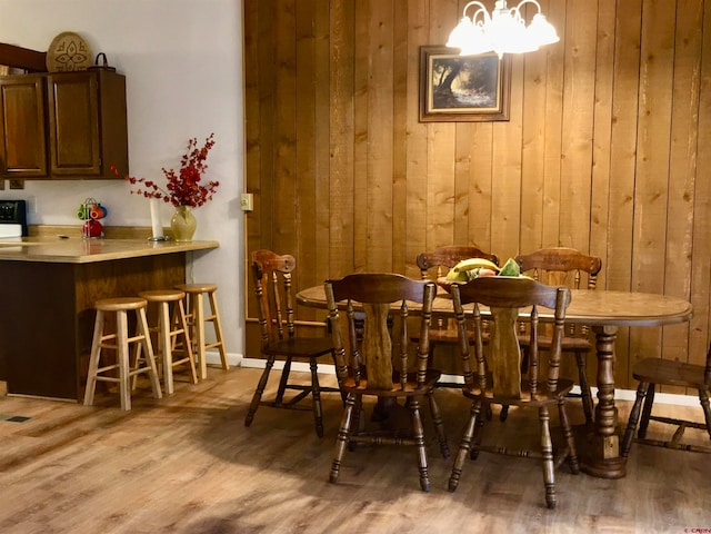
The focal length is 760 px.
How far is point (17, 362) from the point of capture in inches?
169

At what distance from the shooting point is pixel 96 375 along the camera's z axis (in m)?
4.10

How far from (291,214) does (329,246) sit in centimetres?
33

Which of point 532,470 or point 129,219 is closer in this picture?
point 532,470

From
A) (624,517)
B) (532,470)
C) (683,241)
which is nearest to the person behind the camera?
(624,517)

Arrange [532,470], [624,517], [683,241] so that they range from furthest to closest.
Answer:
1. [683,241]
2. [532,470]
3. [624,517]

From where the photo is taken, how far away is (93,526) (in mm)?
2619

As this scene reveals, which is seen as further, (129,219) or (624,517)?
(129,219)

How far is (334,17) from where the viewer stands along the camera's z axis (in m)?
4.68

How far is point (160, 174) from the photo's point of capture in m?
5.25

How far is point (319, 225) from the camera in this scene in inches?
191

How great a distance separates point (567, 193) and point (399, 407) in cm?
157

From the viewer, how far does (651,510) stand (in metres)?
2.77

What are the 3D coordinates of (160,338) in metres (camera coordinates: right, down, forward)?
(-1.13, 0.41, 4.38)

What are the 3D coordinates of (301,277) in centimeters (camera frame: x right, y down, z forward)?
(-35, 7, 490)

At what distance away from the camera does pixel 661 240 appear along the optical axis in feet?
13.7

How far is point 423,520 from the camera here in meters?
2.68

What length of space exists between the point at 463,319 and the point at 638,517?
36.7 inches

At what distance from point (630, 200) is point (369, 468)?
85.7 inches

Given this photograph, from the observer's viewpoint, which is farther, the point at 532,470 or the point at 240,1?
the point at 240,1

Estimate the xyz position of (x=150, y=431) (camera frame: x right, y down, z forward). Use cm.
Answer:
(-100, 80, 368)

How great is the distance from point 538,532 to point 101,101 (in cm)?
393

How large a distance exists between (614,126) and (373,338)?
2174 mm
